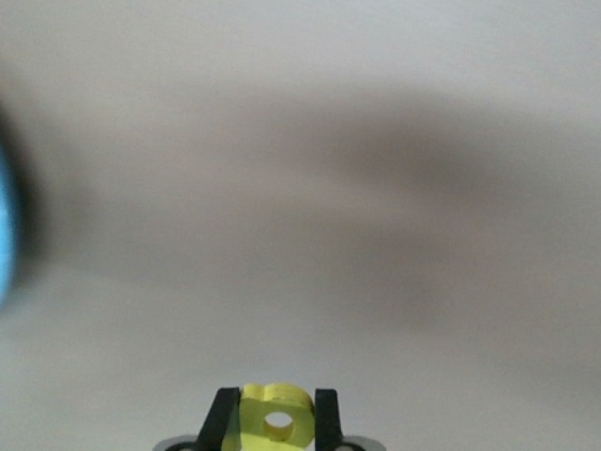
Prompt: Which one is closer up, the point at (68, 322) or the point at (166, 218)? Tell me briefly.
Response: Closer: the point at (166, 218)

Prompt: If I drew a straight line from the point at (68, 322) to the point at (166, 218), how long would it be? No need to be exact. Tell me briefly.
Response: Around 10 centimeters.

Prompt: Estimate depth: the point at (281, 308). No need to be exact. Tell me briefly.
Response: About 25 centimeters.

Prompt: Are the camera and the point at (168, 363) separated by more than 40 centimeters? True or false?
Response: false

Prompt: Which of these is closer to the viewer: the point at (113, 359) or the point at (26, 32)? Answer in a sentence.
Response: That's the point at (26, 32).

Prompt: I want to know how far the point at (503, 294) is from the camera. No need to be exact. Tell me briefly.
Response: 23 centimeters.

